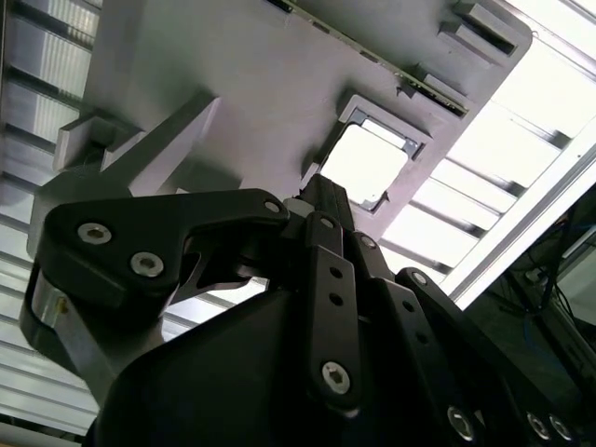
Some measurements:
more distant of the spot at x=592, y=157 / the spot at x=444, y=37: the spot at x=592, y=157
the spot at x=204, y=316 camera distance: 0.331 meters
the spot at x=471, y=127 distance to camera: 0.231 meters
